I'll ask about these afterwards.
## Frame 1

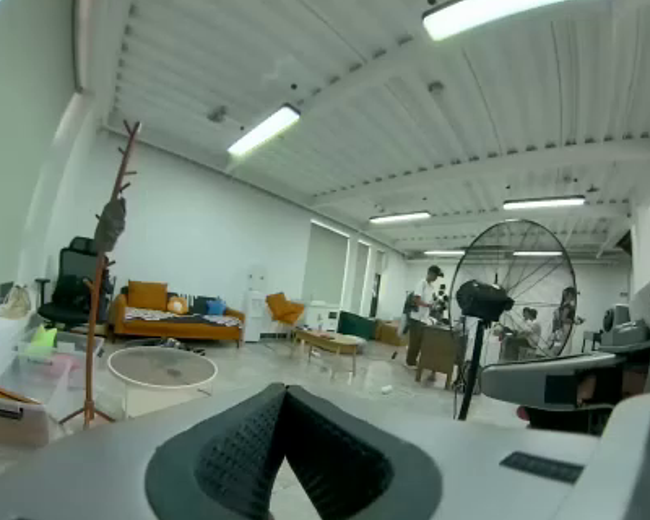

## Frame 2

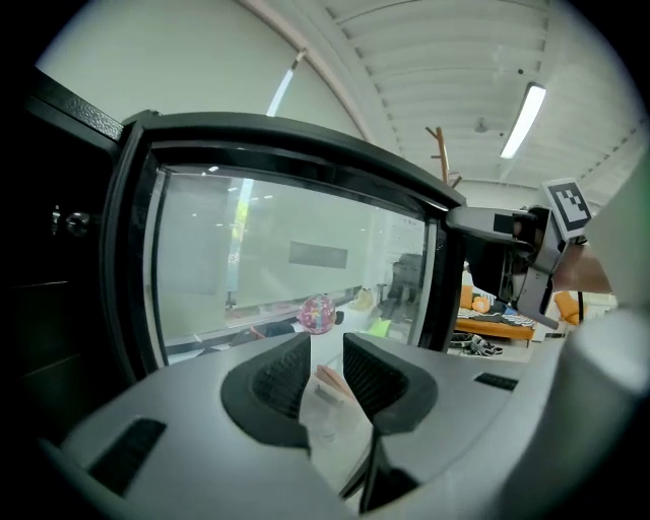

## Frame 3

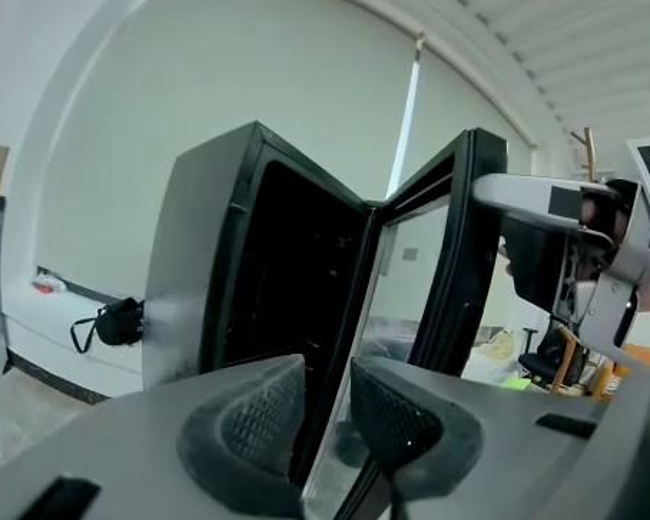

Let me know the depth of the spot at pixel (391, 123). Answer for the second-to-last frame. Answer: about 1.74 m
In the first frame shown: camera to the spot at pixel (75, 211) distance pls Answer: about 2.15 m
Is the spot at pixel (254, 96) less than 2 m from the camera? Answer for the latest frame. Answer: yes
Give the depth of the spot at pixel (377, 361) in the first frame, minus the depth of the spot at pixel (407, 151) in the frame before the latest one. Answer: 1.79 m
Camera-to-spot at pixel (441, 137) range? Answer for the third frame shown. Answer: about 1.21 m
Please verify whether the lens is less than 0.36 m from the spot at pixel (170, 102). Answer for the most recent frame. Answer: no
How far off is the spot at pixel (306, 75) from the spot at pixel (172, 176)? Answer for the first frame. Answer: about 2.47 m
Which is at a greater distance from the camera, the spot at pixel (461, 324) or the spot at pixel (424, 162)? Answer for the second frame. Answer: the spot at pixel (424, 162)
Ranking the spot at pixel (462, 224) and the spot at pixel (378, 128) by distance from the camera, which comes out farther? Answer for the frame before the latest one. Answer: the spot at pixel (378, 128)
